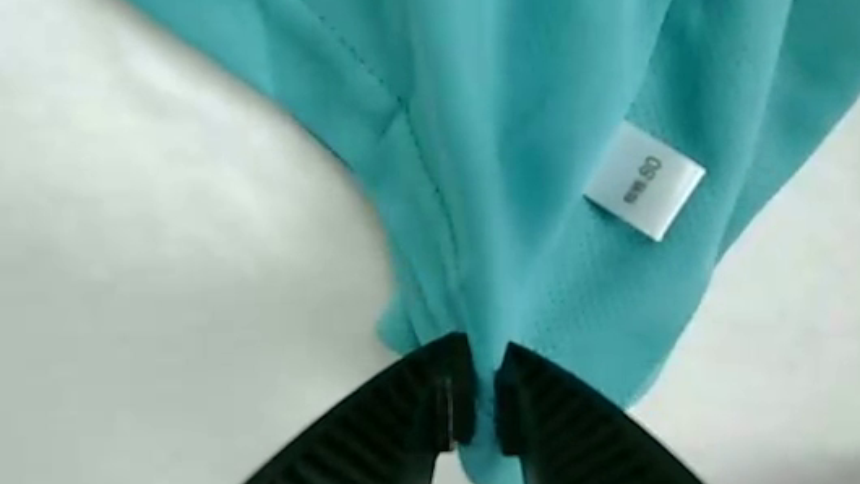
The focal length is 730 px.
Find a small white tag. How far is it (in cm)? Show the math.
Position in the image: (643, 182)
Opposite edges: (604, 158), (682, 205)
Apparent size = √((682 - 604)² + (205 - 158)²) = 91 px
True size ≈ 1.8 cm
Depth = focal length · true size / apparent size = 730 · 1.8 / 91 = 14.4 cm
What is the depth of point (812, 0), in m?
0.136
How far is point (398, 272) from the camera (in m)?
0.153
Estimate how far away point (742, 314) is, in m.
0.166
